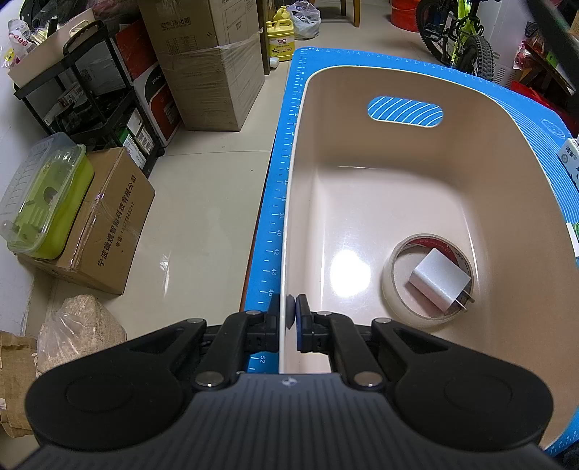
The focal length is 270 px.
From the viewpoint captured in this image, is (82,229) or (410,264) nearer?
(410,264)

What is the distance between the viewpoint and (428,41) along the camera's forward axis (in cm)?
124.3

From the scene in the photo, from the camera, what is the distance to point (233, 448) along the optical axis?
0.038 metres

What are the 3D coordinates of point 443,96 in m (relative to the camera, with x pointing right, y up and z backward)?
(0.147, 0.135, -0.205)

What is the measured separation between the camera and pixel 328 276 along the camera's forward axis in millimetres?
235

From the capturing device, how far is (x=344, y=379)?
2.37 inches

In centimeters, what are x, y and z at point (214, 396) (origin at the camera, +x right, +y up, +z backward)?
(-1.7, -3.7, -5.3)

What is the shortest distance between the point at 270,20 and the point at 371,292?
1517mm

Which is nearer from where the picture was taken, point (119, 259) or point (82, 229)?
point (82, 229)

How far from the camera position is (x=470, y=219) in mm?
243

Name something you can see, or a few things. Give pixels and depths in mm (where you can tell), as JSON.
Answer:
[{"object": "green lidded container", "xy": [43, 202]}, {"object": "black rack", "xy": [90, 83], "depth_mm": 639}, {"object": "bicycle", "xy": [456, 39]}, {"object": "blue mat", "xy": [275, 223], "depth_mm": 256}, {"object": "beige plastic bin", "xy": [415, 152], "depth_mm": 266}, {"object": "white charger plug", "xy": [439, 280], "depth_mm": 201}]

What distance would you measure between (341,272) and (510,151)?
0.653ft

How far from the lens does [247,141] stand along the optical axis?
0.943 meters

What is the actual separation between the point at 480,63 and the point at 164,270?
41.43 inches

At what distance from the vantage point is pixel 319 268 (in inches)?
9.36

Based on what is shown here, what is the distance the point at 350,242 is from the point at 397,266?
49mm

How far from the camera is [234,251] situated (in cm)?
74.6

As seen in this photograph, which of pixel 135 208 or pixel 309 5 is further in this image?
pixel 309 5
